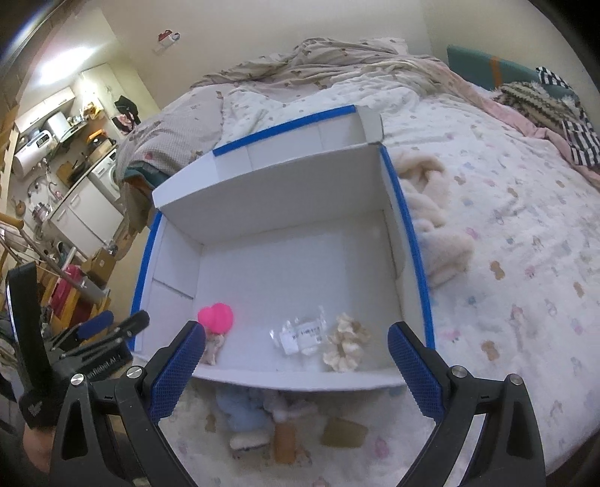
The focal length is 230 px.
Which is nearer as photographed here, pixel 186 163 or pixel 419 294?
pixel 419 294

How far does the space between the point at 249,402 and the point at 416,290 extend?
212mm

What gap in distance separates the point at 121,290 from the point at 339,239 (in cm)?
186.3

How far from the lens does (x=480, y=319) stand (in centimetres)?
21.5

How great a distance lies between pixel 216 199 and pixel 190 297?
178mm

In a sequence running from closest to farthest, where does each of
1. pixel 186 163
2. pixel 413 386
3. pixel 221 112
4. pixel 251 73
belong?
pixel 413 386 < pixel 186 163 < pixel 221 112 < pixel 251 73

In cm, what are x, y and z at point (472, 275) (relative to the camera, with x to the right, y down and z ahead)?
(23.8, 2.1, 24.9)

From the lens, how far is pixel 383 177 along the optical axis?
0.227 meters

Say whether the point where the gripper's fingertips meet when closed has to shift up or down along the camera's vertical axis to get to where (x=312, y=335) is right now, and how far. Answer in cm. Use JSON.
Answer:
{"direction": "down", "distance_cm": 5.5}

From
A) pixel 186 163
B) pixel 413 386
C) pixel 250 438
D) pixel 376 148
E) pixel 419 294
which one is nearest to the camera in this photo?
pixel 413 386

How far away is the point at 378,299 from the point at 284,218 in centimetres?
18.1

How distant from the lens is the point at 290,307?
0.307m

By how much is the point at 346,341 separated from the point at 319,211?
185mm

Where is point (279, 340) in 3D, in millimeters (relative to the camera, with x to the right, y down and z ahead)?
(-25, 106, 290)

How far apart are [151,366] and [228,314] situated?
0.839 feet

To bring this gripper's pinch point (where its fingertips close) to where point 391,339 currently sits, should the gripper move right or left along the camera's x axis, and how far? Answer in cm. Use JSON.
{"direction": "right", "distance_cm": 4.6}

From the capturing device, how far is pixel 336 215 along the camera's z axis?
33.8 cm

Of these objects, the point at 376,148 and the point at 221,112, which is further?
the point at 221,112

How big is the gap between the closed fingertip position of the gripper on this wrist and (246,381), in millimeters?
93

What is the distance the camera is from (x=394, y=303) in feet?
0.858

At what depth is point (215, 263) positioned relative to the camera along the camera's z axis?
0.388 meters

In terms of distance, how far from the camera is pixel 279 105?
3.119ft

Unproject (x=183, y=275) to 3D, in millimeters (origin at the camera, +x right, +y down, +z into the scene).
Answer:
(-194, 26, 357)

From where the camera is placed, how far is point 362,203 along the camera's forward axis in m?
0.310

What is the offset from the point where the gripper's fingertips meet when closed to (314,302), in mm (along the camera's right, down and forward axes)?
(19, 20, 169)

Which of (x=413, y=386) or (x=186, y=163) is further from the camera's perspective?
(x=186, y=163)

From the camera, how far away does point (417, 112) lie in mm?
594
